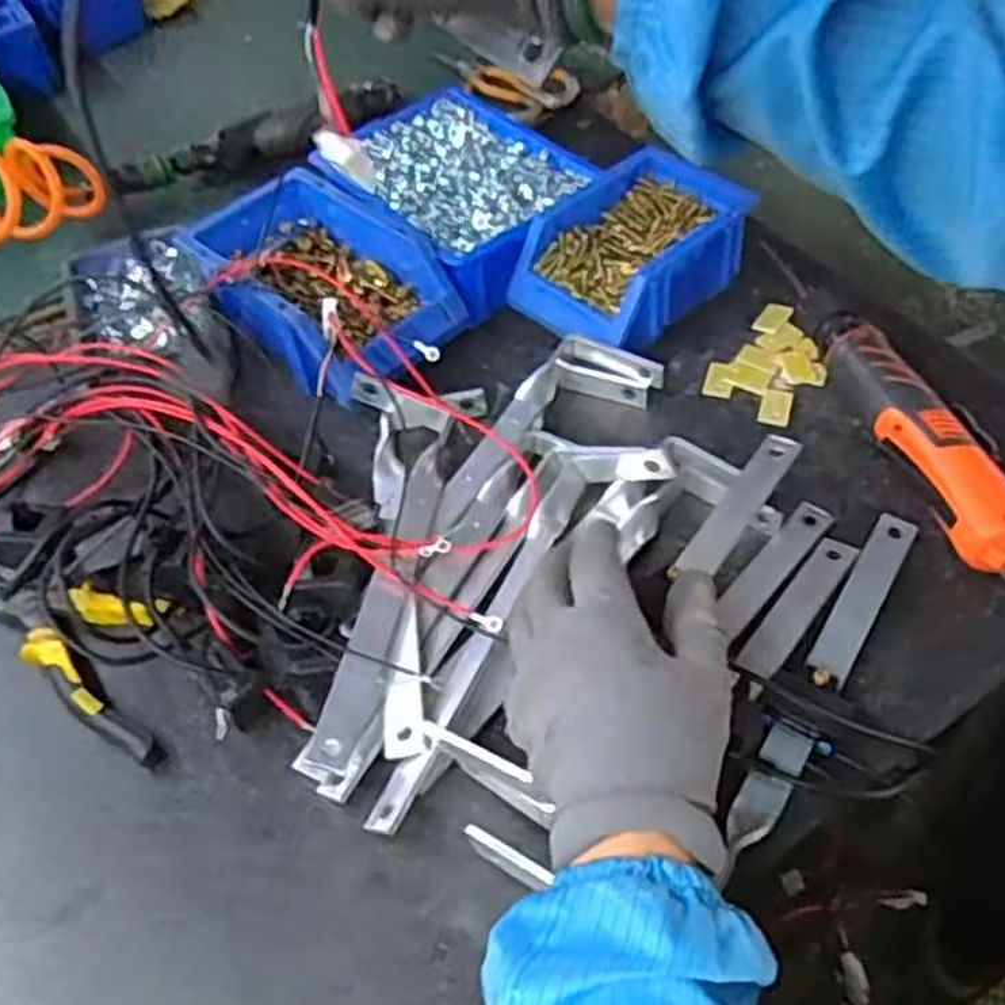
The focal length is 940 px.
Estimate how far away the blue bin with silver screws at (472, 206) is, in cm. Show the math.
Edge pixels: (309, 156), (478, 323)
True size ~ 18.4 cm
Size in pixels = sqrt((478 - 309)**2 + (323 - 156)**2) = 238 px
Distance from the camera = focal length * true size / size in pixels = 940 * 18.4 / 238 = 72.7 cm
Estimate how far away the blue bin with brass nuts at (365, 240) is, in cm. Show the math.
Edge pixels: (268, 182), (393, 375)
True size ~ 16.1 cm
Size in pixels = sqrt((393 - 268)**2 + (375 - 182)**2) = 230 px
Distance from the camera = focal length * true size / size in pixels = 940 * 16.1 / 230 = 65.8 cm
